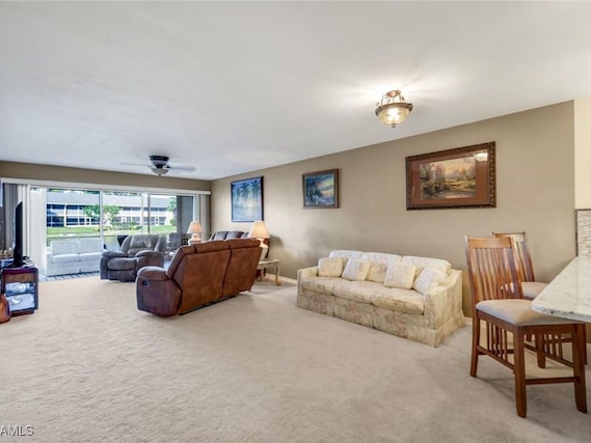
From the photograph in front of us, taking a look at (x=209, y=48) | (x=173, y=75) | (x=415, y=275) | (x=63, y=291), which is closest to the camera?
(x=209, y=48)

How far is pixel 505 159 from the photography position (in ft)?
11.0

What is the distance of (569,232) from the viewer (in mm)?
2964

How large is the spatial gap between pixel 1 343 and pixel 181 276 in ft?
5.85

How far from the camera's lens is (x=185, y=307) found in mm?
3846

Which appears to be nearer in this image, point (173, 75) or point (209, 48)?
point (209, 48)

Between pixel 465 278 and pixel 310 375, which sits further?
pixel 465 278

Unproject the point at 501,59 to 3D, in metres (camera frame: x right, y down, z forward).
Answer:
(1.54, -1.22, 2.23)

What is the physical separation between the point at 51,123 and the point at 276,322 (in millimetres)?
3673

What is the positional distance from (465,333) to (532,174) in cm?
186

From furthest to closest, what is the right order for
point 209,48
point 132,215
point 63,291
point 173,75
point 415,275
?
1. point 132,215
2. point 63,291
3. point 415,275
4. point 173,75
5. point 209,48

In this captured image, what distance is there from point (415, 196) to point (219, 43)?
312cm

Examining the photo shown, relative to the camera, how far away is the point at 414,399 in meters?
2.07

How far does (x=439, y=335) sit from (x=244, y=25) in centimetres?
315

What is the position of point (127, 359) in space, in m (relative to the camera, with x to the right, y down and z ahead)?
(-1.52, 1.25, 2.65)

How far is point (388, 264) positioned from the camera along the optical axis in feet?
12.7

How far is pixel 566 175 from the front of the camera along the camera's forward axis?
2972 mm

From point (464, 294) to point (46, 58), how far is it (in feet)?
15.5

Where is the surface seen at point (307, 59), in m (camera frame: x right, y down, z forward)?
(0.09, -1.21, 2.22)

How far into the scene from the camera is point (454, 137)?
3730 mm

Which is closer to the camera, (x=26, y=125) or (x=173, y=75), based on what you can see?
(x=173, y=75)

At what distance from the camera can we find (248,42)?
1997 mm

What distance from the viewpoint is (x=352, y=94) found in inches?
112
